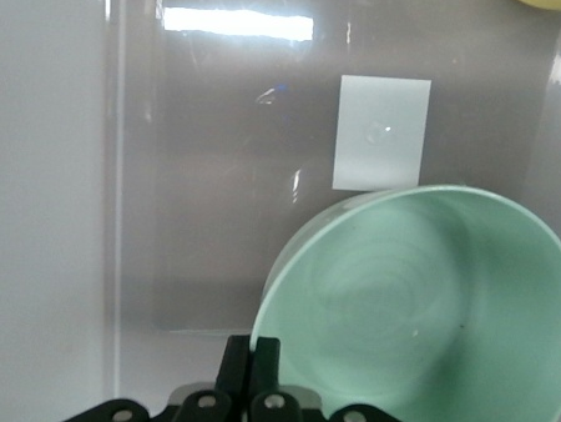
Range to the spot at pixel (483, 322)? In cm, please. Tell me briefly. Depth: 20.0 cm.
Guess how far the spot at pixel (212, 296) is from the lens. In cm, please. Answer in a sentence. I'd say 21.5 cm.
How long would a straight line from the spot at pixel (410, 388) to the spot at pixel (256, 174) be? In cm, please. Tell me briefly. Just about 11.6 cm.
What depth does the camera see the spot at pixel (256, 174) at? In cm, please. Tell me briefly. Maybe 20.1 cm.
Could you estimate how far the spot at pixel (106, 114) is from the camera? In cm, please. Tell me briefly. About 19.2 cm.
